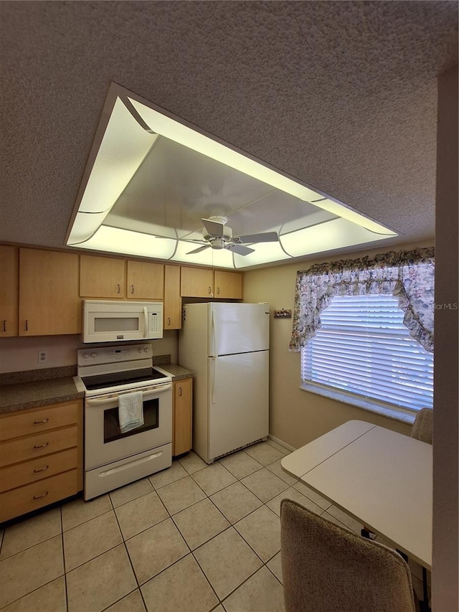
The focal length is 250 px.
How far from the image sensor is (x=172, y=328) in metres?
3.05

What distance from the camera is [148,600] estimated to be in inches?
56.2

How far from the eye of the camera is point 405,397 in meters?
2.10

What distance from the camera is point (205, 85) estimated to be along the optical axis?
0.63 m

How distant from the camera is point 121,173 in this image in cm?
124

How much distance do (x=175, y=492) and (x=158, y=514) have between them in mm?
263

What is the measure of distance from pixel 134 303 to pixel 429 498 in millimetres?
2618

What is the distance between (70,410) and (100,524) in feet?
2.95

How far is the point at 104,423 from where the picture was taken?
224 cm

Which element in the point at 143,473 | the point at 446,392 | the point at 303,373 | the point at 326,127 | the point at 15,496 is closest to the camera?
the point at 446,392

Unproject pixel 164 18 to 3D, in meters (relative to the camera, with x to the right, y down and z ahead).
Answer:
(-0.12, -0.54, 0.47)

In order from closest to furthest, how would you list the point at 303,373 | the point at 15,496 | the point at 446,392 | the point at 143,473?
the point at 446,392, the point at 15,496, the point at 143,473, the point at 303,373

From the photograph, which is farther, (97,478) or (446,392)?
(97,478)

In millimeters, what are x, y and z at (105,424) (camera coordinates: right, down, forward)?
(-1134, 1078, 2250)

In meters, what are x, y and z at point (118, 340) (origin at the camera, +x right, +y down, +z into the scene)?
(-1.13, 0.35, 2.52)

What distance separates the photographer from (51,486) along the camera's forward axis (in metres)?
2.03

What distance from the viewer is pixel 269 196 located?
170cm

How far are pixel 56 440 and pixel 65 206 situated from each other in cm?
189

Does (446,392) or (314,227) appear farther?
(314,227)

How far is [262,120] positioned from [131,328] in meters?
2.37

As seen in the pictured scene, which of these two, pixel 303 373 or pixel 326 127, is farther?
pixel 303 373

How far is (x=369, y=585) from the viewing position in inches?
30.4

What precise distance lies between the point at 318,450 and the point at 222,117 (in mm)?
1772
